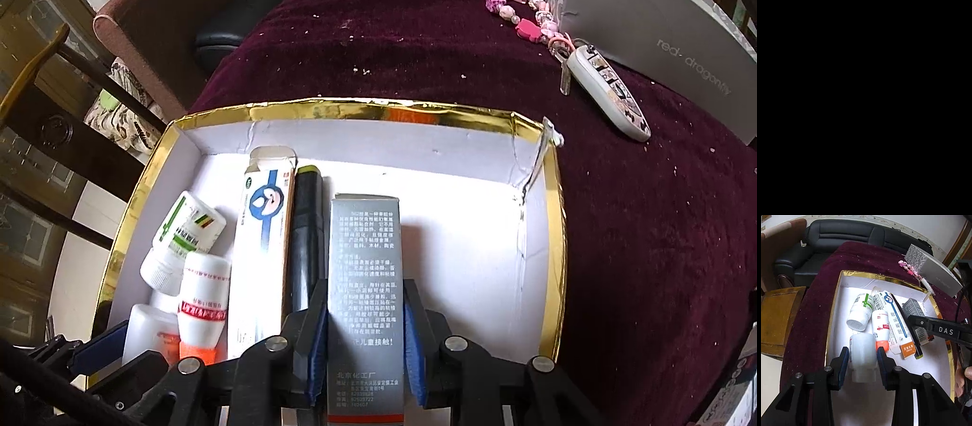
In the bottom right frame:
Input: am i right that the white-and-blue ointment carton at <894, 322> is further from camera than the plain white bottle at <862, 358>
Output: Yes
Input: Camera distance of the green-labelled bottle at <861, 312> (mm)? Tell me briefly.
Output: The green-labelled bottle at <861, 312> appears at a camera distance of 139 millimeters.
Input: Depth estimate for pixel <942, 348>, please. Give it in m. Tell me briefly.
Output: The camera sees pixel <942, 348> at a depth of 0.176 meters.
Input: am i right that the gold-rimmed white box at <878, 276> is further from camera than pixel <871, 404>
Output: Yes
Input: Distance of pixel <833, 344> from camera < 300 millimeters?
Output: Yes
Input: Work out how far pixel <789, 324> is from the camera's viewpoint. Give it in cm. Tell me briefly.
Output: The estimated depth of pixel <789, 324> from the camera is 37.6 centimeters.
